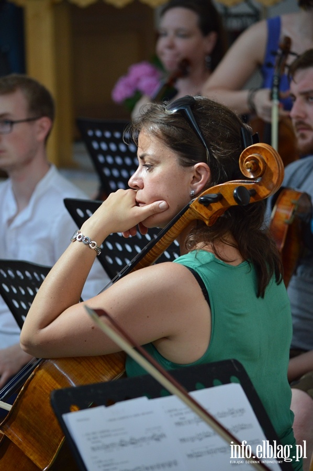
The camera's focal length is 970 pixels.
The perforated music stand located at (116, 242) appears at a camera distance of two hundred four centimetres.
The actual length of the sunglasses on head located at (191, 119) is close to sixteen centimetres.
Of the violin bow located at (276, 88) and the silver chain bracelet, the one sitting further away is the violin bow.
